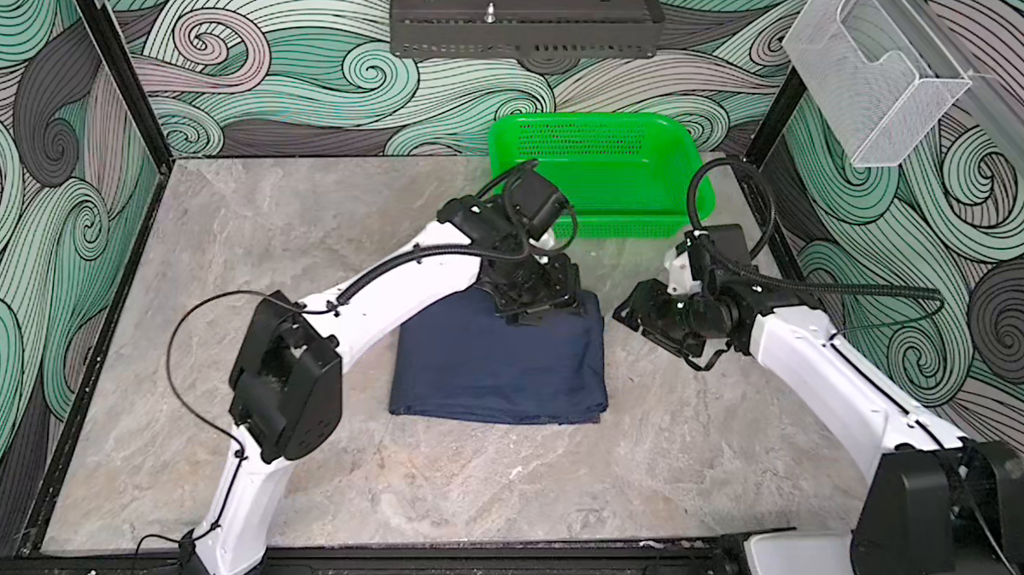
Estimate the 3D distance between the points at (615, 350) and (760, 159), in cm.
58.4
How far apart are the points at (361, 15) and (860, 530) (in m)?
0.929
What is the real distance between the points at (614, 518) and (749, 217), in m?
0.635
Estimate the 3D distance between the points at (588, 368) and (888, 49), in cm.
57.1
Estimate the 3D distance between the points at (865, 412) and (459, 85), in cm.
84.7
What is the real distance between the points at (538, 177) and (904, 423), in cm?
38.4
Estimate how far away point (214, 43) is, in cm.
109.4
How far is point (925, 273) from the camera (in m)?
0.868
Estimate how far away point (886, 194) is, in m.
0.940
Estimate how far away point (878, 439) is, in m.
0.457
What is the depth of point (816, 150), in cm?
110.7
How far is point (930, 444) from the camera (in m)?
0.442
